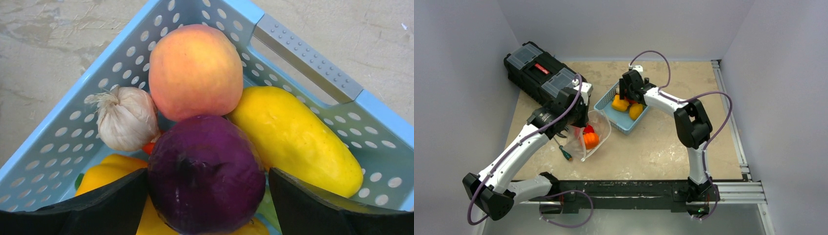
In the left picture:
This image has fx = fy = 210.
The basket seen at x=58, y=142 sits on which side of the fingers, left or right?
Pretty sure it's left.
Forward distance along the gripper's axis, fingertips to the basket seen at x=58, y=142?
0.019 m from the fingertips.
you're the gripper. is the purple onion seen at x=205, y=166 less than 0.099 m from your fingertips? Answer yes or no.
Yes.
